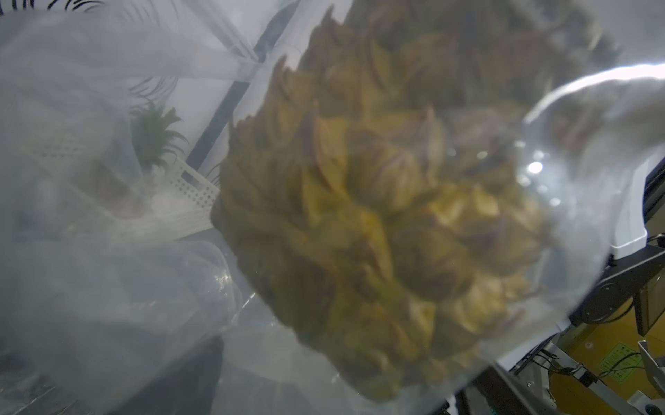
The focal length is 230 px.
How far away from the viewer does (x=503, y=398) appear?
0.062 meters

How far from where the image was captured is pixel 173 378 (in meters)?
0.069

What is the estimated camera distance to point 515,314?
0.332 ft

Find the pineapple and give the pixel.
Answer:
(378,222)

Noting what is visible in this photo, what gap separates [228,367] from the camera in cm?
25.3

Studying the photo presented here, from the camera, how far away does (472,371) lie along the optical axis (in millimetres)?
75

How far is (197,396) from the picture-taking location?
0.260 ft

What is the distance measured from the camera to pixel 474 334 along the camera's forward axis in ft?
0.282
